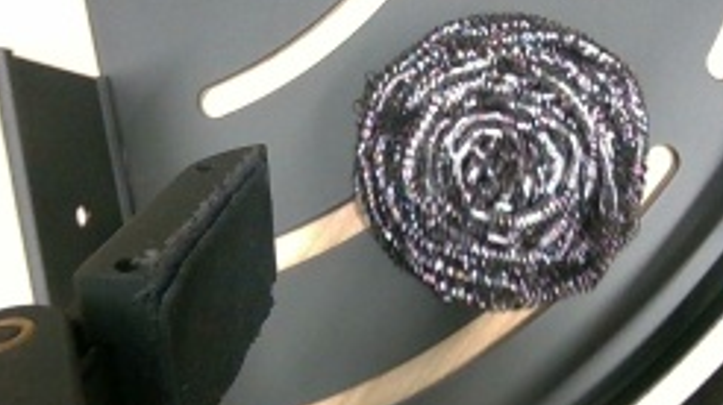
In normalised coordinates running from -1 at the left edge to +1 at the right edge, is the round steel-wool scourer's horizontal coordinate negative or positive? Positive
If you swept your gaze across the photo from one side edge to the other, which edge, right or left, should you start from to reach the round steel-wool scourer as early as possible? Right
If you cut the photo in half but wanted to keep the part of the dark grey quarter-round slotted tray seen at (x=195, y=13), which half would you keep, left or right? Left
